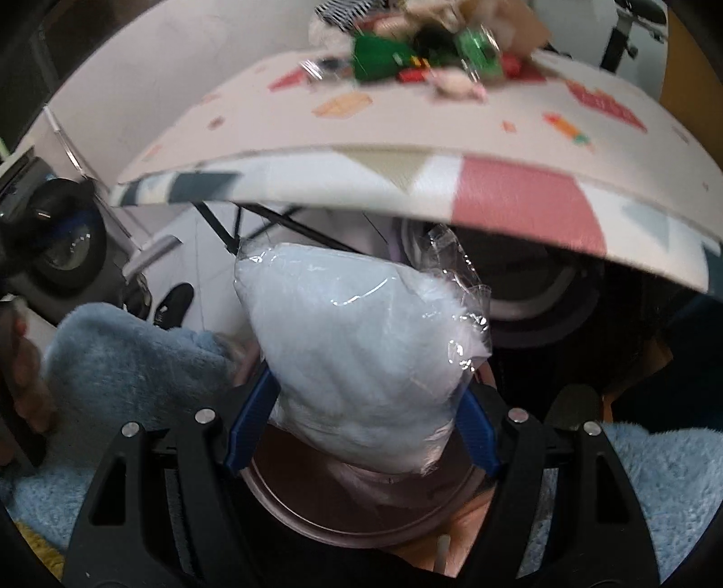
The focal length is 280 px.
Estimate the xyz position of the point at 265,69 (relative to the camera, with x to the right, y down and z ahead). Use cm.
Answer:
(-20.9, -47.5, 43.2)

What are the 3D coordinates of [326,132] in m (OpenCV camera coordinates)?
(-0.026, -0.116, 0.180)

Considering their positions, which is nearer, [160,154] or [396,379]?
[396,379]

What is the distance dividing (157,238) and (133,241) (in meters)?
0.15

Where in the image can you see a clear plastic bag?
(366, 358)

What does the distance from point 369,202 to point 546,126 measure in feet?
0.48

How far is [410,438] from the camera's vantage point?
0.10 metres

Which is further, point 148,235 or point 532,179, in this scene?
point 148,235

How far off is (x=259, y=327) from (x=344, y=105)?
20.4cm

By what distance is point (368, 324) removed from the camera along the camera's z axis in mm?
89

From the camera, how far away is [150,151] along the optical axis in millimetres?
335

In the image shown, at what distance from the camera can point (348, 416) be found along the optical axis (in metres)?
0.10

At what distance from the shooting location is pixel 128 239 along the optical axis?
100.7 cm

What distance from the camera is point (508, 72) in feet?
0.64

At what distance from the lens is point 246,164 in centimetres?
18.7

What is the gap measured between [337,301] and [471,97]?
0.21 meters

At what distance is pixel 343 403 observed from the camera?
0.10m

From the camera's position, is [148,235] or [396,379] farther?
[148,235]
